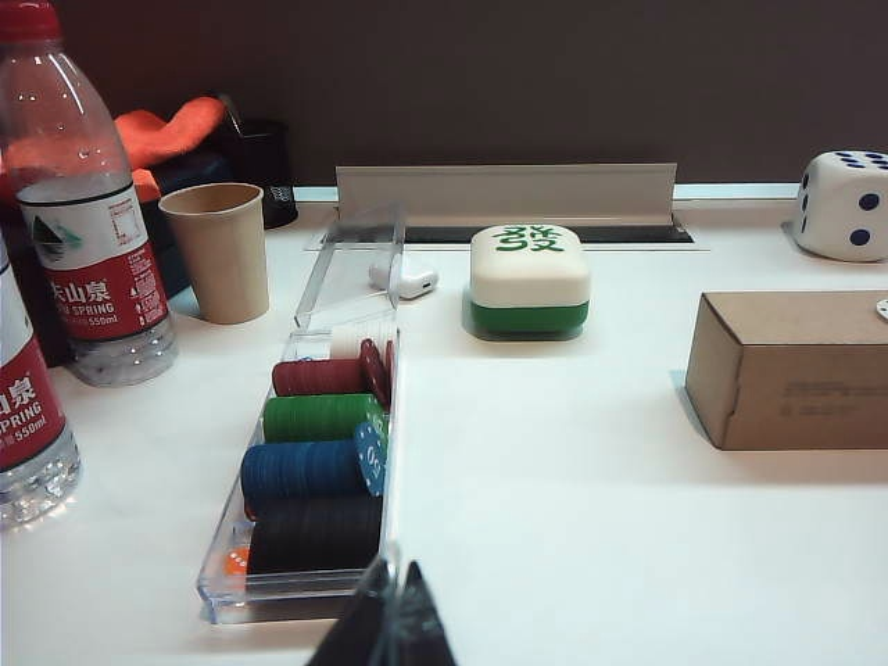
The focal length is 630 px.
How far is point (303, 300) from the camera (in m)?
0.50
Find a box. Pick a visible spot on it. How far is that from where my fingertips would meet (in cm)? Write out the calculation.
Where the fingertips would meet: pixel (394, 587), depth ≈ 9.5 cm
Box: pixel (787, 366), depth ≈ 32.6 cm
Forward = object depth − fingertip depth = 32.6 − 9.5 = 23.1 cm
Right of the fingertips ≈ 18.0 cm
Down from the fingertips ≈ -2.1 cm
Straight-line distance = √(forward² + right² + down²) = √(23.1² + 18.0² + (-2.1)²) = 29.4 cm
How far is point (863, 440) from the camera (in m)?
0.35
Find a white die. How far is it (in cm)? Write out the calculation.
Position in the image: (840, 222)
Edge pixels: (840, 151), (840, 258)
Apparent span = 258 − 151 = 107 px
Real span ≈ 9.7 cm
Distance from the camera = focal length × real span ÷ apparent span = 630 × 9.7 ÷ 107 = 57.1 cm
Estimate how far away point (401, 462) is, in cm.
34.8
